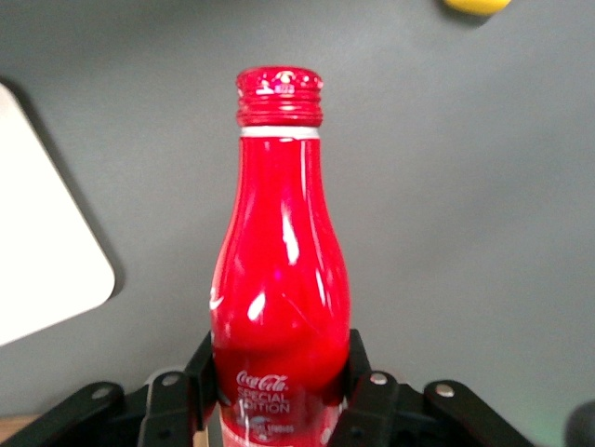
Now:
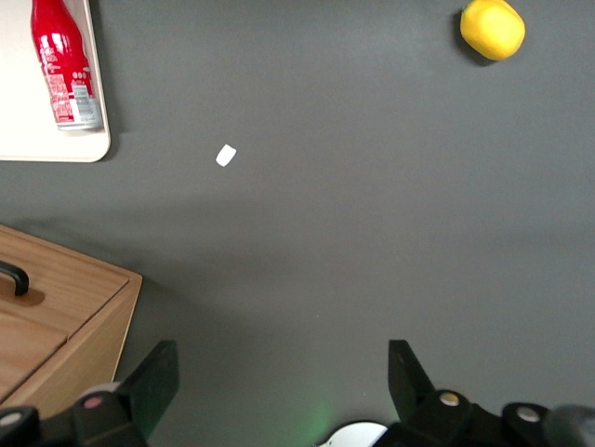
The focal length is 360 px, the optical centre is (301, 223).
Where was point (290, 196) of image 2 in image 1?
hidden
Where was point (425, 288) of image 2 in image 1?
[511, 280]
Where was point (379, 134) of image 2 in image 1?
[401, 140]
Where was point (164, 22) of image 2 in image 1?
[124, 118]
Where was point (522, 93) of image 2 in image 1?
[532, 36]
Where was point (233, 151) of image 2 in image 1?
hidden
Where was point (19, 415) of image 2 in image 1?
on the gripper
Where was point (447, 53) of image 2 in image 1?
[438, 27]
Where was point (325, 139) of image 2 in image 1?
[346, 169]
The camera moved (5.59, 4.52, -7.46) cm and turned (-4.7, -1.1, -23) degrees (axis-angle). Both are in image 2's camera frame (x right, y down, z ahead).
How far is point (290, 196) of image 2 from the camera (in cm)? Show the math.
Match in image 1: hidden, so can't triangulate
Depth by eye: about 51.7 cm
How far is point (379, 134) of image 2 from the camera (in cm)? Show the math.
Match in image 1: (401, 140)
Lens distortion: small
Without the rotation = (401, 140) rotated by (4.7, 1.1, 23) degrees = (441, 157)
Parallax in x = 441 - 379 = 62 px
Pixels from centre = 441 - 301 = 140 px
Depth = (focal length * move right - pixels from centre * move ahead) / parallax = (360 * 5.59 - 140 * (-7.46)) / 62 = (2012.4 - (-1044.4)) / 62 = 3056.8 / 62 = 49.3 cm
